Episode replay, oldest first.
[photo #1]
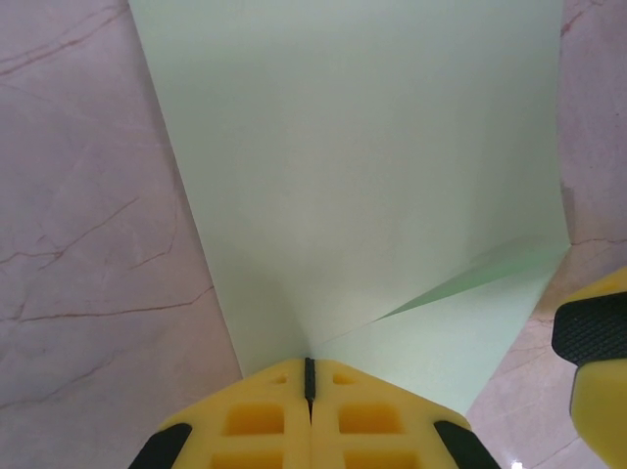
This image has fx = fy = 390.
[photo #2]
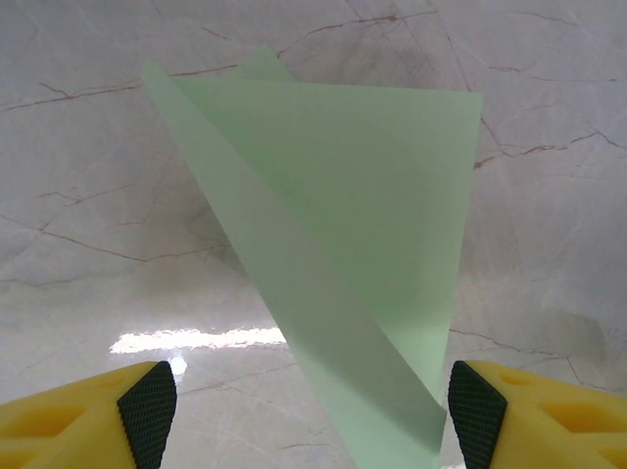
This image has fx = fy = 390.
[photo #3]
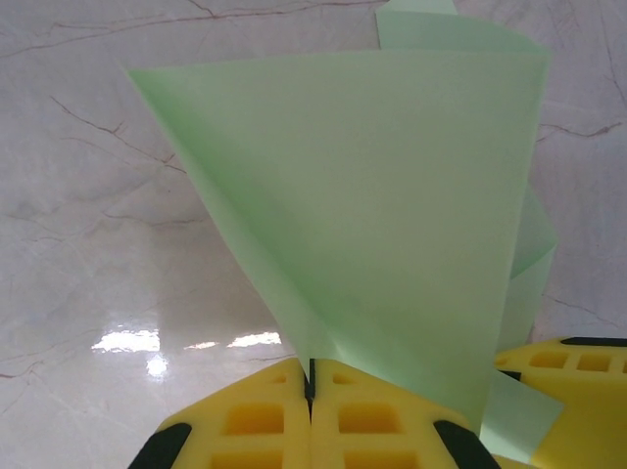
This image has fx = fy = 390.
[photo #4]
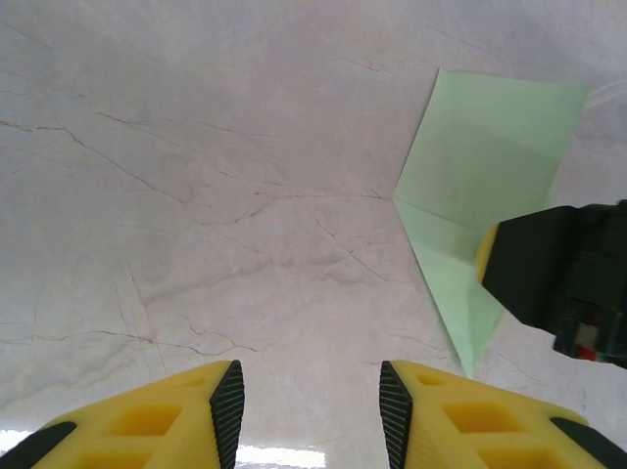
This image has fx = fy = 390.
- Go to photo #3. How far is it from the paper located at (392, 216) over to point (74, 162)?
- 9.0 centimetres
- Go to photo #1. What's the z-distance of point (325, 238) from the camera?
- 8.7 centimetres
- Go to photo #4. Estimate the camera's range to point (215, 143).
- 19.7 centimetres
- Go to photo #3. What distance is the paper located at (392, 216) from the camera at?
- 11.9 centimetres
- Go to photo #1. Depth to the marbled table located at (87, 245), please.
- 7.1 centimetres
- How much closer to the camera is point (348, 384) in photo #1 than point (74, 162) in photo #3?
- 2.2 centimetres
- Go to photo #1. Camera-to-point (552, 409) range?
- 13.4 centimetres
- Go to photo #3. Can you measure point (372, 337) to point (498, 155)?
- 7.1 centimetres
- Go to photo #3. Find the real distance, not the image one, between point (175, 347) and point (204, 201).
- 4.5 centimetres
